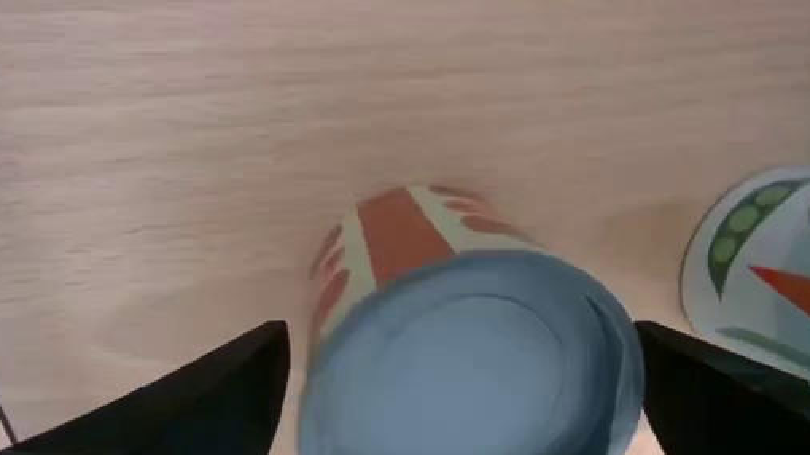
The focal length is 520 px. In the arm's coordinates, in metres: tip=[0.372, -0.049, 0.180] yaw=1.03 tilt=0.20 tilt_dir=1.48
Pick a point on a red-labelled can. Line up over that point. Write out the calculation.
Red-labelled can: at (460, 384)
Going straight down, the gripper lands at: (467, 339)
Error right in the picture: about -0.004 m
Error up in the picture: about -0.003 m
Picture right, in the arm's axes = (cos(yaw), sin(yaw)) = (cos(1.03), sin(1.03)) = (0.515, 0.857)
Picture up, in the arm's axes = (-sin(yaw), cos(yaw)) = (-0.857, 0.515)
Move = error right * picture right + error up * picture up = -0.004 * (0.515, 0.857) + (-0.003) * (-0.857, 0.515) = (0.001, -0.005) m
New position = tip + move = (0.372, -0.049) + (0.001, -0.005) = (0.373, -0.054) m
Distance to move = sqrt(0.001^2 + (-0.005)^2) = 0.005 m
Already lined up (within 0.02 m)? 0.005 < 0.02, so yes
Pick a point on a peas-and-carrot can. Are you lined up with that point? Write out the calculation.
Peas-and-carrot can: at (804, 280)
Going straight down, the gripper lands at: (467, 339)
Error right in the picture: about 0.081 m
Error up in the picture: about 0.008 m
Picture right, in the arm's axes = (cos(yaw), sin(yaw)) = (cos(1.03), sin(1.03)) = (0.515, 0.857)
Picture up, in the arm's axes = (-sin(yaw), cos(yaw)) = (-0.857, 0.515)
Move = error right * picture right + error up * picture up = 0.081 * (0.515, 0.857) + 0.008 * (-0.857, 0.515) = (0.035, 0.074) m
New position = tip + move = (0.372, -0.049) + (0.035, 0.074) = (0.407, 0.025) m
Distance to move = sqrt(0.035^2 + 0.074^2) = 0.082 m
Lined up (within 0.02 m)? 0.082 >= 0.02, so no
